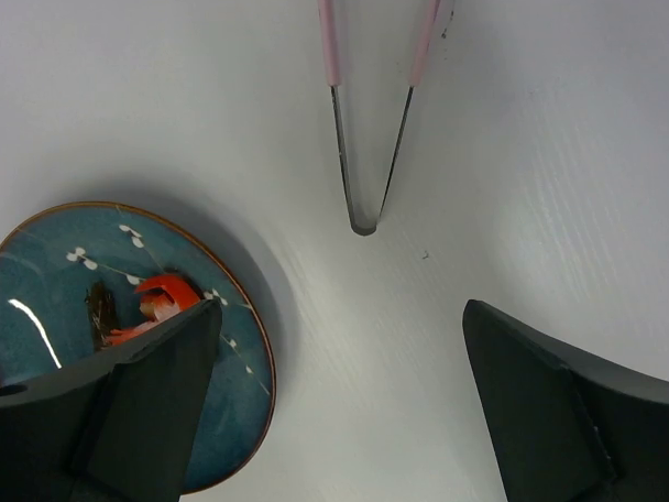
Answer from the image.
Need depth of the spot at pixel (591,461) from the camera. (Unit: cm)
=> 7 cm
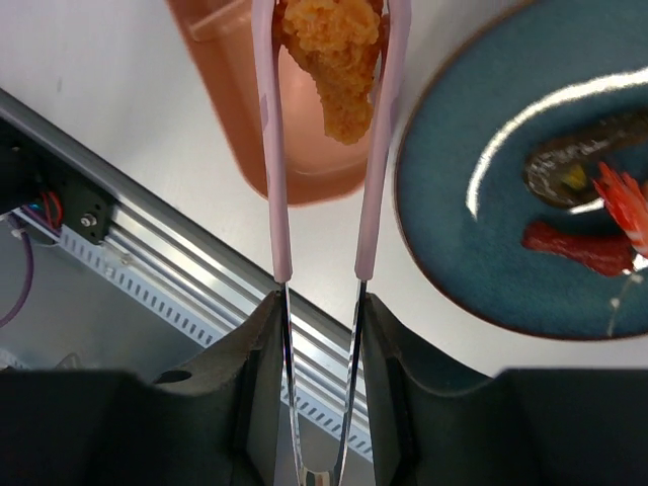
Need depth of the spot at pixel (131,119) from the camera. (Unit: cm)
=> 33 cm
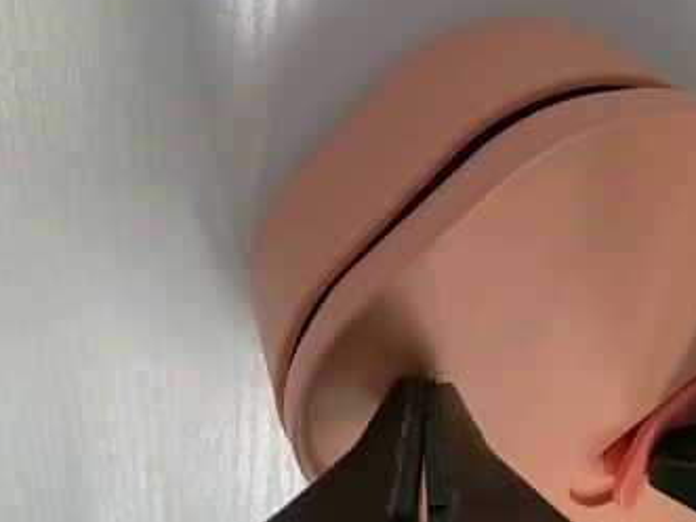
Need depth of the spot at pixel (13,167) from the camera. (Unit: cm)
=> 16 cm
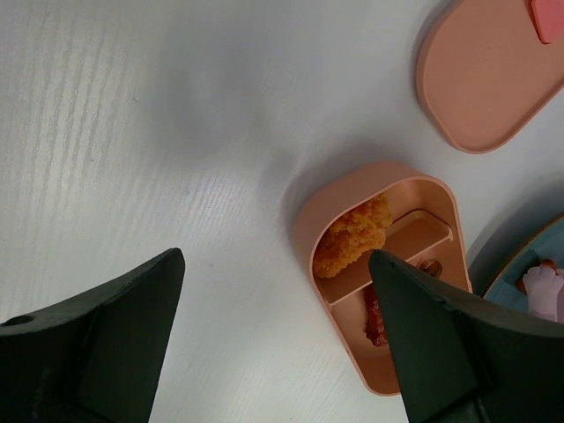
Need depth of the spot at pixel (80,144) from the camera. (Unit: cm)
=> 18 cm
